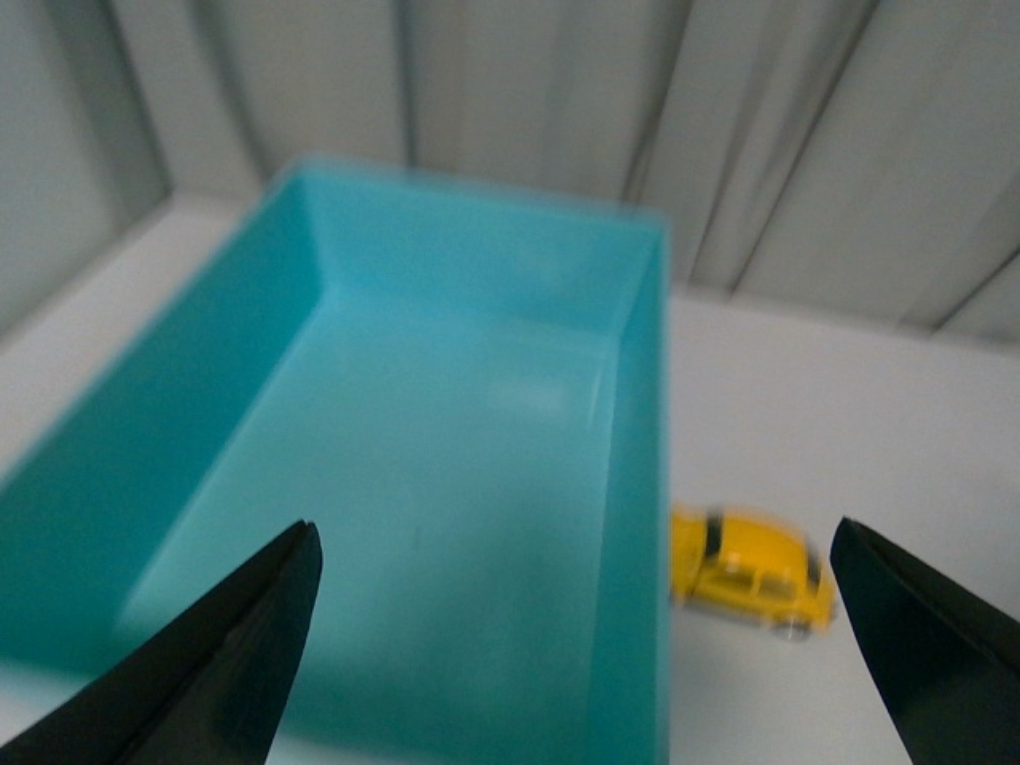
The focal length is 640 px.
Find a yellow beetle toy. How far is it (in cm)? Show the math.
Pixel: (753, 571)
Edge pixels: (740, 615), (764, 518)
Span in pixels = √((764 − 740)² + (615 − 518)²) = 100 px
True span ≈ 4.9 cm
Distance from the camera = focal length × true span ÷ span in pixels = 640 × 4.9 ÷ 100 = 31.4 cm
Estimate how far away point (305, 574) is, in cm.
9.3
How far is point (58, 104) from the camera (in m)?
0.410
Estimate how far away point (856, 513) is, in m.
0.385
